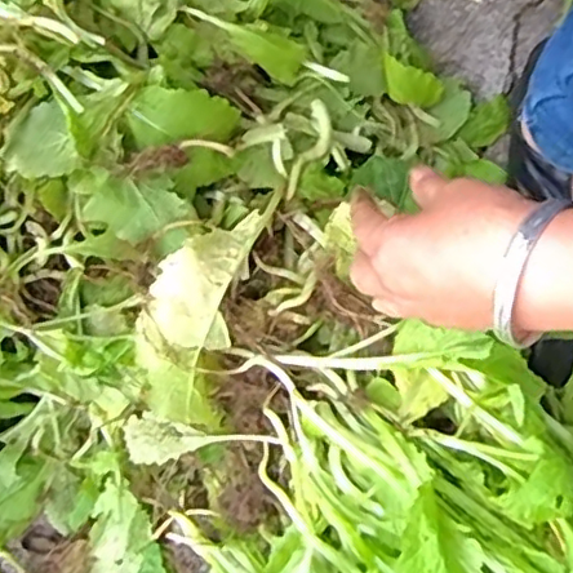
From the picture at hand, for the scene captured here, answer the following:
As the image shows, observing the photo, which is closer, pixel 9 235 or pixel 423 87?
pixel 9 235

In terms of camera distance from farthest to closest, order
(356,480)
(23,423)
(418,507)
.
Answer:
(23,423) → (356,480) → (418,507)

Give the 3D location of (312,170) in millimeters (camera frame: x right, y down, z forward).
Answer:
(17, -76, 490)

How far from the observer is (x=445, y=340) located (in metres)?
0.412

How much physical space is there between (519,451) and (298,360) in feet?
0.448

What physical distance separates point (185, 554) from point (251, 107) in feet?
0.976

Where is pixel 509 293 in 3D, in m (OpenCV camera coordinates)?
(0.090, 0.003, 0.304)

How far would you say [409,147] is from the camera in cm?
54.0

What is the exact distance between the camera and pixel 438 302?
34.8 centimetres

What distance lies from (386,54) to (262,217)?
16.9 cm

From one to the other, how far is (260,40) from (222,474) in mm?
281

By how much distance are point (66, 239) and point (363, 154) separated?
213 mm

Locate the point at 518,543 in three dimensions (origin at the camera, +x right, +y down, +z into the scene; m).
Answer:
(0.123, 0.137, 0.395)

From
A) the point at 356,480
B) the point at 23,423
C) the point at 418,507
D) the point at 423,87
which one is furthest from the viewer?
the point at 423,87

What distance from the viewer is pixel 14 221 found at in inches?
17.86

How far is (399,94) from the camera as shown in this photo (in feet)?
1.785

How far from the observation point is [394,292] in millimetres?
360

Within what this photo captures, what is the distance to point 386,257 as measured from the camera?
1.145 feet

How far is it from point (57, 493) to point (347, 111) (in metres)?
0.330

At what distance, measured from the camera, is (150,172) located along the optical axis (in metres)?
0.436

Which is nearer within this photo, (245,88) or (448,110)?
(245,88)

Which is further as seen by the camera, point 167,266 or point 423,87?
point 423,87

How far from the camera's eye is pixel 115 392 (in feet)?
1.504
